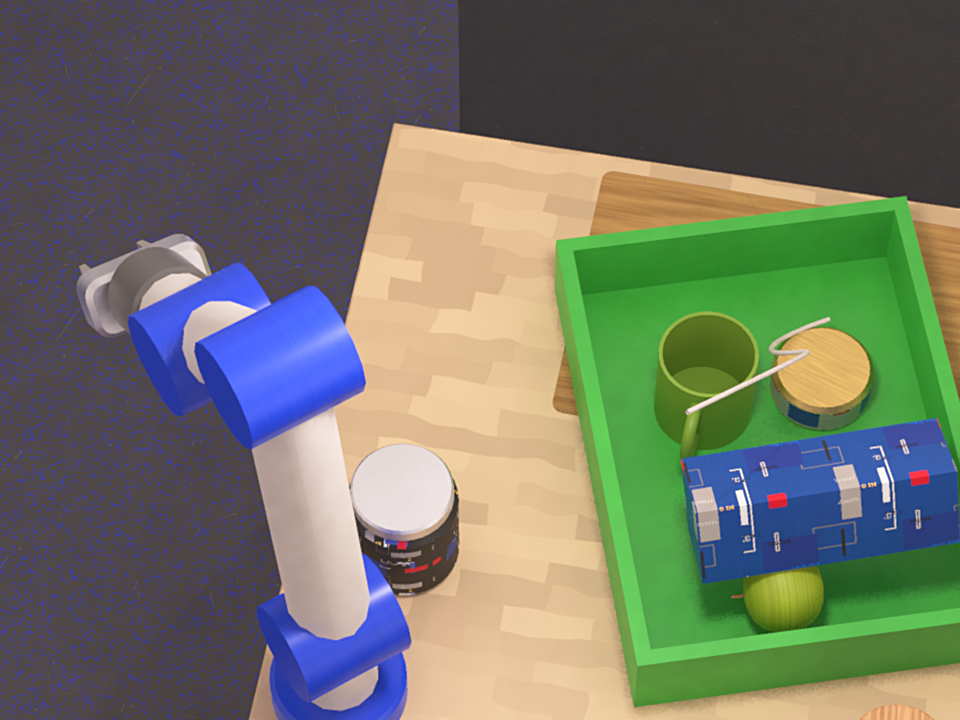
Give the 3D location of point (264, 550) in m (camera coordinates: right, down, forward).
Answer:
(-0.240, 0.213, 3.690)

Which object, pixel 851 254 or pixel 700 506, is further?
pixel 851 254

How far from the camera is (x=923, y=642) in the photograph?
2.609 m

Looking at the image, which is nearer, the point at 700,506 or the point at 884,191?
the point at 700,506

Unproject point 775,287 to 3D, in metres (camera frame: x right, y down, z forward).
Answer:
(0.253, -0.062, 2.834)

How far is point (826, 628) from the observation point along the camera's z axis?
258.5 centimetres

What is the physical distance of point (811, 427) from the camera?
275.5 cm

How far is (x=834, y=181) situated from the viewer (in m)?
3.489

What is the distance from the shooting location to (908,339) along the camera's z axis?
2.800m

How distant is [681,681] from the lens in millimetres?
2605

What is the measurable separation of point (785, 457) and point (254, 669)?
1.144 m

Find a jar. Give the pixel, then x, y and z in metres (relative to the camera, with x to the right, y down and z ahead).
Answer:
[407,516], at (-0.057, 0.123, 2.603)

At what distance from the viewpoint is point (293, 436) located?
2.302 metres

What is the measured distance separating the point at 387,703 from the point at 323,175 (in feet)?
4.745

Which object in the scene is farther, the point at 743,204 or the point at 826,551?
the point at 743,204

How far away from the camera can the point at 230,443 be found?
3.762 metres

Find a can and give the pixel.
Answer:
[823, 379]

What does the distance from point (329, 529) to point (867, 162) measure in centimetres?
121.7

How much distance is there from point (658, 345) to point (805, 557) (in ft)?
0.920
